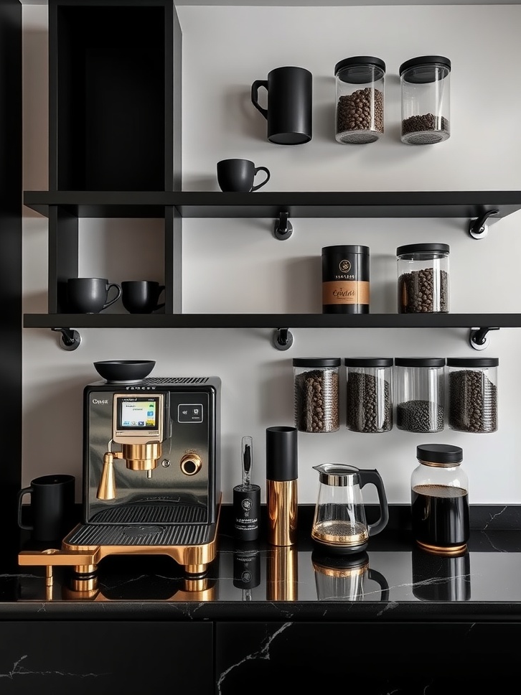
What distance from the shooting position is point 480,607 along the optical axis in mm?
1175

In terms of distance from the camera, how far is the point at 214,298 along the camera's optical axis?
1688mm

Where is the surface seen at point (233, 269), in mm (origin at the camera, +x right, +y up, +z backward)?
(-81, 233, -1691)

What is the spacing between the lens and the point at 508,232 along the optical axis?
1679 mm

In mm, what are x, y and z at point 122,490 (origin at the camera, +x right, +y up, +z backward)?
(-355, -366, -1449)

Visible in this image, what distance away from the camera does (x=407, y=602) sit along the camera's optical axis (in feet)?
3.86

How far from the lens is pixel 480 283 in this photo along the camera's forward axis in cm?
168

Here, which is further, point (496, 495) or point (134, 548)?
point (496, 495)

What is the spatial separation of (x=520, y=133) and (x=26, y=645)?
1.85m

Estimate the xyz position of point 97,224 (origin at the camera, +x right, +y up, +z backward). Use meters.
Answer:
(-0.48, 0.37, -1.68)

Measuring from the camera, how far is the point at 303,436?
1.70 meters

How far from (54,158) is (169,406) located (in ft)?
2.35

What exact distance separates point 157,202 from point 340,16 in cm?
82

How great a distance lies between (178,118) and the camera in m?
1.62

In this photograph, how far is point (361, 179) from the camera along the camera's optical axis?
1.69 metres

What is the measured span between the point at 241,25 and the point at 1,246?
0.96 metres

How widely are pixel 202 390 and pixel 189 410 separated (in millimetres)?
60

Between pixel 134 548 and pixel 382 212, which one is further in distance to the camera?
pixel 382 212

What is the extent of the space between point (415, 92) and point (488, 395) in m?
0.87

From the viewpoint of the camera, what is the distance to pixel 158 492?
56.9 inches

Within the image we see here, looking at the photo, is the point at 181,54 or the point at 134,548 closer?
the point at 134,548
